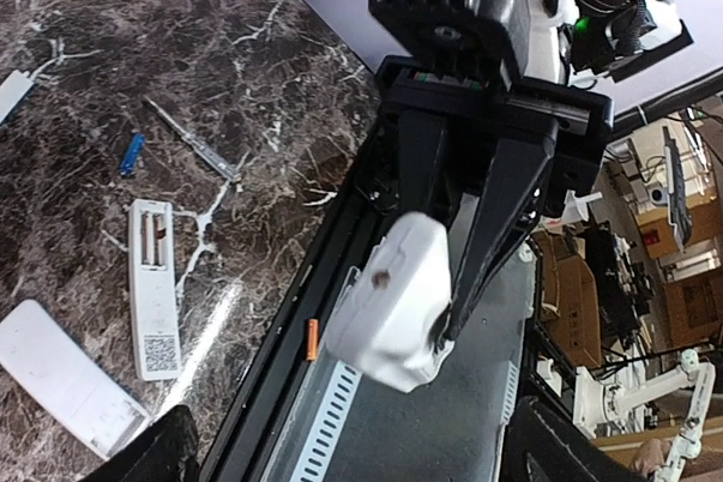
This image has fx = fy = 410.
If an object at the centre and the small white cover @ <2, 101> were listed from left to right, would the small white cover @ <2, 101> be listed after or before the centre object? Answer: before
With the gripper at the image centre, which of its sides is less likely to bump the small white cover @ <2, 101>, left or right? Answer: right
